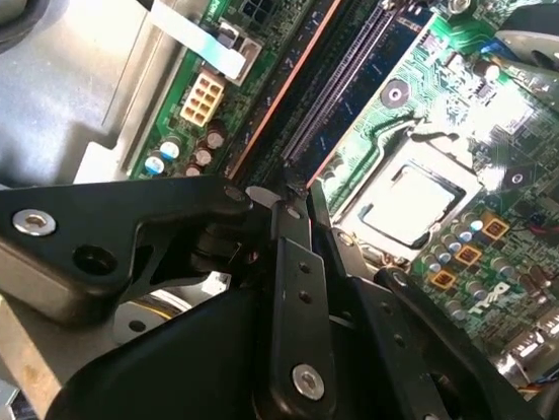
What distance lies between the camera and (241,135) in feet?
0.515

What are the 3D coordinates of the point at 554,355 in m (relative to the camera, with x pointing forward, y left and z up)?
(0.220, -0.152, -0.081)

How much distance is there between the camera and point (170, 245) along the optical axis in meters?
0.098

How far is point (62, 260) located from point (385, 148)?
14.3 centimetres

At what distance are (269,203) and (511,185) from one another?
129 millimetres

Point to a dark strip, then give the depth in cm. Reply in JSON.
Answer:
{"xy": [315, 109], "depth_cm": 16.1}

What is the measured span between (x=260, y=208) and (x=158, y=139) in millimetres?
74

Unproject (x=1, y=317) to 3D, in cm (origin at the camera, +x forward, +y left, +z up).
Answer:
(6.6, 4.6, -1.8)

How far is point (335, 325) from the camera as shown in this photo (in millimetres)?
91

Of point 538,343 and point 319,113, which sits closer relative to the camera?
point 319,113

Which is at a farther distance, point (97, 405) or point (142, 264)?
point (142, 264)

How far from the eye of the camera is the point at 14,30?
15.6cm

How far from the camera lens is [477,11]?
0.497ft

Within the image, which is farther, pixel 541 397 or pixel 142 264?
pixel 541 397

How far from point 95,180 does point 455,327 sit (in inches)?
6.38

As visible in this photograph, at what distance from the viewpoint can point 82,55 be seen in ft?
0.557

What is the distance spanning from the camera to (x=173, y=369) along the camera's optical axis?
6.2 centimetres

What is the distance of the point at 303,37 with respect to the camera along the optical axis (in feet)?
0.448
